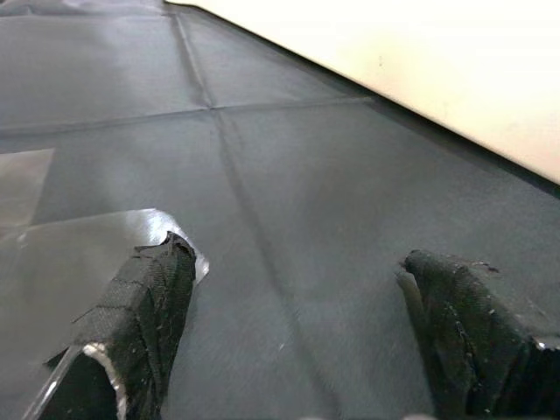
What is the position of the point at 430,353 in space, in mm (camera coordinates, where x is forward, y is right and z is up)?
(99, 42, -40)

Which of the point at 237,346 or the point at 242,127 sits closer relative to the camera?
the point at 237,346

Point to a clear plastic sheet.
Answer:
[52,237]

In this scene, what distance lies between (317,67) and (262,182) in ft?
0.450

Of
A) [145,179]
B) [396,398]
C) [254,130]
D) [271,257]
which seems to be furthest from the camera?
[254,130]

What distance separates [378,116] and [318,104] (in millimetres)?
36

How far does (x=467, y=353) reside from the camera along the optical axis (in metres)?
0.073

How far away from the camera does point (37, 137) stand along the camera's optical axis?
175mm

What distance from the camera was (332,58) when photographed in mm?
229

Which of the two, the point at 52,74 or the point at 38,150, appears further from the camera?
the point at 52,74

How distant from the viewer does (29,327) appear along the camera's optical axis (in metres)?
0.095

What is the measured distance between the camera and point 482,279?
0.074 metres

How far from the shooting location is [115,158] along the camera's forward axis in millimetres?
163

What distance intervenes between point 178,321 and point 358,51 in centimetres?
18.9

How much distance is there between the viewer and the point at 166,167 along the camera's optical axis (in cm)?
16.1

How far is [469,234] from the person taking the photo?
14.1 centimetres

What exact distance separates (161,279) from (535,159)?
0.169 metres

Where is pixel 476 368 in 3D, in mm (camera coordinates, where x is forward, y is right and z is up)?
(70, 39, -31)
